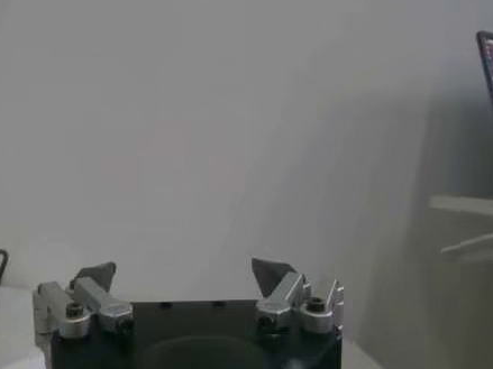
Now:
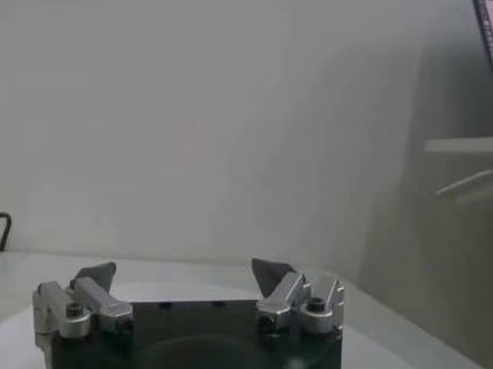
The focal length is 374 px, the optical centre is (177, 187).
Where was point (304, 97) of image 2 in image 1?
[308, 145]
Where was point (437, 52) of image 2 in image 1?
[444, 105]
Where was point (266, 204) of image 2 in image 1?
[265, 251]
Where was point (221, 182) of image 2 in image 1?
[220, 227]
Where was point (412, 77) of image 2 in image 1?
[419, 129]
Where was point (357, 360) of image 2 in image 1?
out of view
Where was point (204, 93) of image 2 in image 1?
[207, 138]
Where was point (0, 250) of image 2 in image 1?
out of view
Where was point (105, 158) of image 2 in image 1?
[104, 198]
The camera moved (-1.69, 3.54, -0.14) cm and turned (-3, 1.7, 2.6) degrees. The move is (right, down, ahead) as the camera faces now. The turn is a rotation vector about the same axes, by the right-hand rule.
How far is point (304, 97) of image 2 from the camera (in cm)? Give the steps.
Same point in image 1: (308, 145)
Lens distortion: small
Corrected for the turn = (308, 145) rotated by (3, -1.7, -2.6) degrees = (294, 120)
Parallax in y = 120 - 97 = 23 px
Pixels from centre = 120 - 187 = -67 px
Depth = (focal length * move down - pixels from centre * move ahead) / parallax = (374 * 3.54 - (-67) * (-0.14)) / 23 = (1323.96 - 9.38) / 23 = 1314.58 / 23 = 57.2 cm
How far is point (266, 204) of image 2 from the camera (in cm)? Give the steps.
Same point in image 1: (265, 251)
Lens distortion: small
Corrected for the turn = (265, 251) rotated by (3, -1.7, -2.6) degrees = (255, 227)
Parallax in y = 227 - 204 = 23 px
Pixels from centre = 227 - 187 = 40 px
Depth = (focal length * move down - pixels from centre * move ahead) / parallax = (374 * 3.54 - 40 * (-0.14)) / 23 = (1323.96 - (-5.6)) / 23 = 1329.56 / 23 = 57.8 cm
